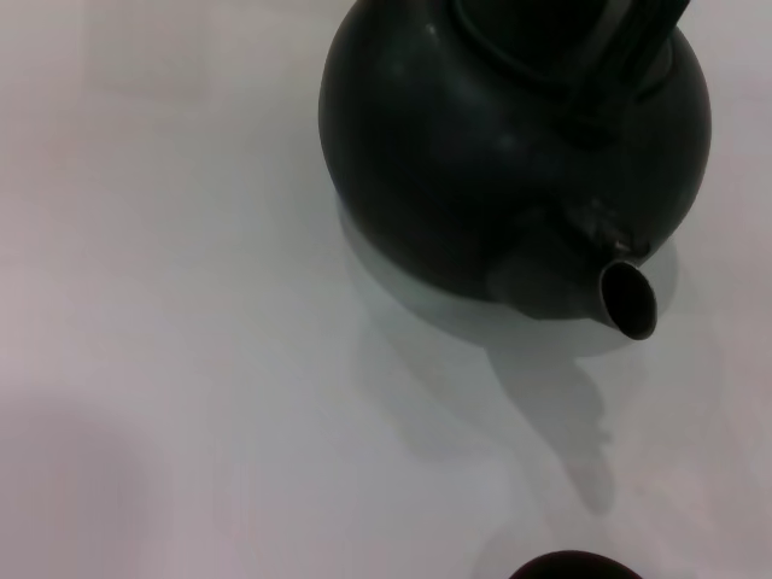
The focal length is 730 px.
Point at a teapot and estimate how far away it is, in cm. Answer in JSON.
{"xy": [515, 145], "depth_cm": 19.0}
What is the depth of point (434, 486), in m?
0.22
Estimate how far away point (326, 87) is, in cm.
22.9
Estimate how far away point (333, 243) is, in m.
0.26
